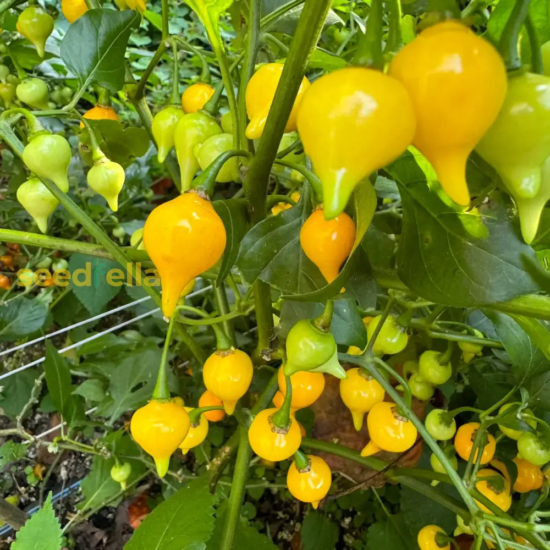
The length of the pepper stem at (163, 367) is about three centimetres.
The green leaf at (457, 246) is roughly three centimetres across.
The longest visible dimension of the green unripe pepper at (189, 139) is two centimetres.
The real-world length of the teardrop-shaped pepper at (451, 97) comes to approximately three centimetres.
